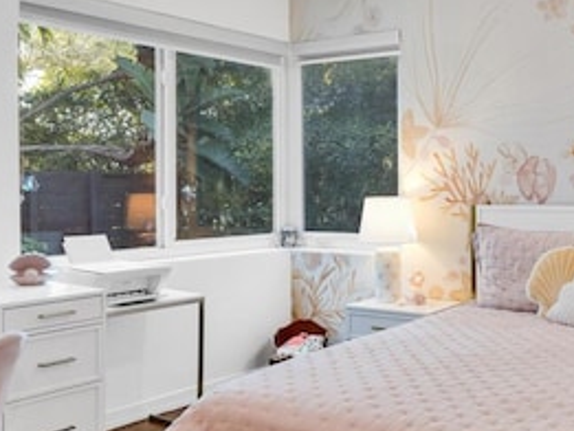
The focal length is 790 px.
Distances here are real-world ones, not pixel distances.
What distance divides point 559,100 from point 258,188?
77.3 inches

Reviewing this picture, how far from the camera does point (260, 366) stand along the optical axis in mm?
4881

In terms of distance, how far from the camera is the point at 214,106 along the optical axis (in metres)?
4.69

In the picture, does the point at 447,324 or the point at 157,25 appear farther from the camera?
the point at 157,25

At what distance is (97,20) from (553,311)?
2593 mm

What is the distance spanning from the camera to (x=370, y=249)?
470cm

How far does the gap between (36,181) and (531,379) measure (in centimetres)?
253

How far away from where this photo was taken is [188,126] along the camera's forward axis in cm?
453

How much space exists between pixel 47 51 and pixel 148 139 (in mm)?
702

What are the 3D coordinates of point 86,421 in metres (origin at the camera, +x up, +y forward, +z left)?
(-0.83, 3.35, 0.79)

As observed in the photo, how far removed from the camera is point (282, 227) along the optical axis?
5062mm

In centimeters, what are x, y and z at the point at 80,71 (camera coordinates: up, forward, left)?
(72, 405, 101)

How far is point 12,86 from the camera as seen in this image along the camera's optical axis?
3.65 metres

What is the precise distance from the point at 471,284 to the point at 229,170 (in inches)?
62.7

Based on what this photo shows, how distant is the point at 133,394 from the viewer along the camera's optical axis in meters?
4.16

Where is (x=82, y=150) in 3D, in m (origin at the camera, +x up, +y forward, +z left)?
(0.33, 4.06, 0.99)

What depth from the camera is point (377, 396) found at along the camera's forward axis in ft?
7.37

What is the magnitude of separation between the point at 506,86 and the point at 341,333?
1.63 m

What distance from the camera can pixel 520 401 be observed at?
215 centimetres

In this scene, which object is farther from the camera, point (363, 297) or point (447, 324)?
point (363, 297)
